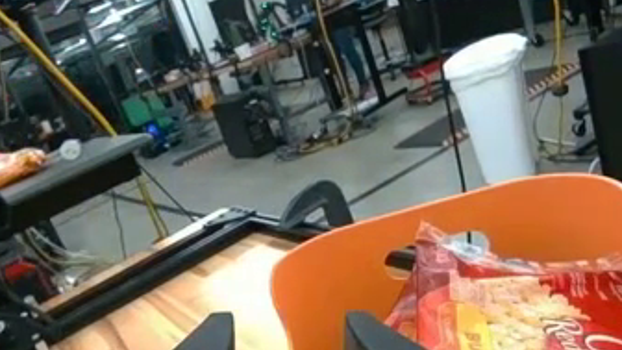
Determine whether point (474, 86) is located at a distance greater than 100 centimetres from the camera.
yep
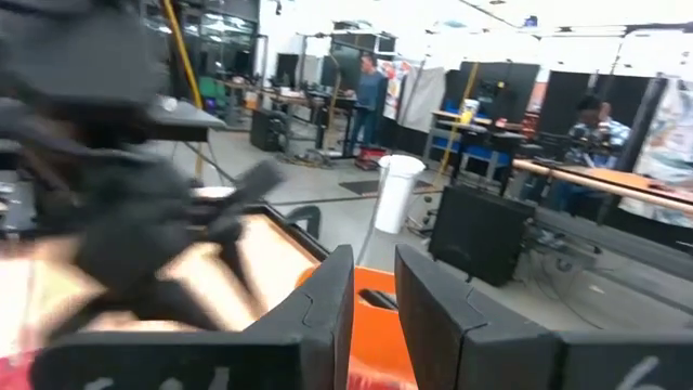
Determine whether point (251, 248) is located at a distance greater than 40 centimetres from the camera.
yep
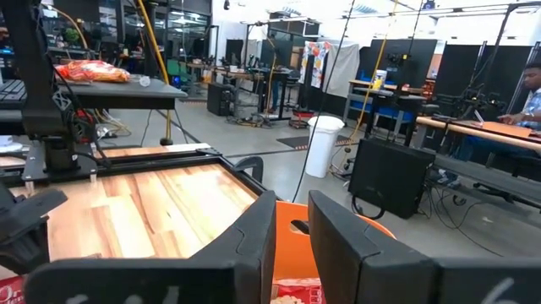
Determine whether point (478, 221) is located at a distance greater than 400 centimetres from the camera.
nope
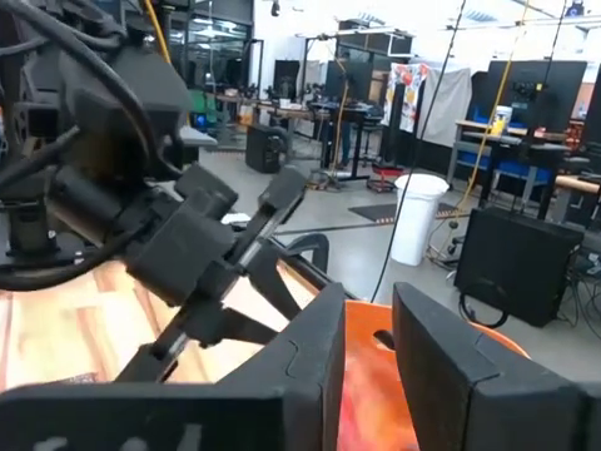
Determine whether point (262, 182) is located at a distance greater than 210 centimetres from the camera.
yep
